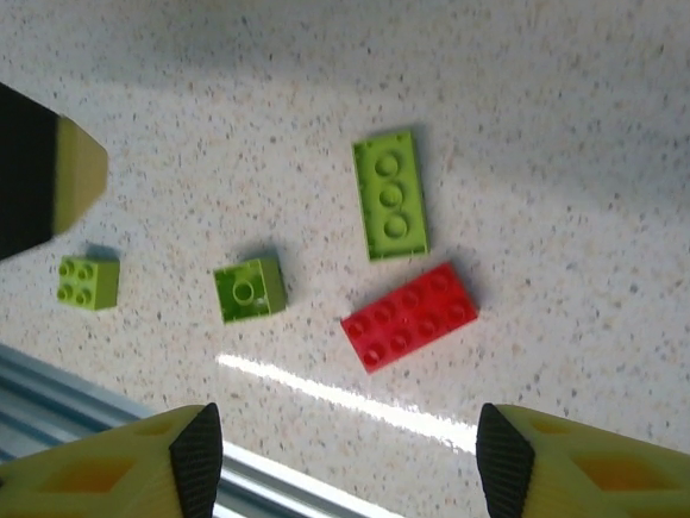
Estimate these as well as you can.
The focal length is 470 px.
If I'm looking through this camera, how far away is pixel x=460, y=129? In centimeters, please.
23.8

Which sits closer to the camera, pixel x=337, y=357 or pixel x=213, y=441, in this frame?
pixel x=213, y=441

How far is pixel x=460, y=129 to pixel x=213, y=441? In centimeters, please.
19.9

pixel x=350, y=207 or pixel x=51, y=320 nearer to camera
pixel x=350, y=207

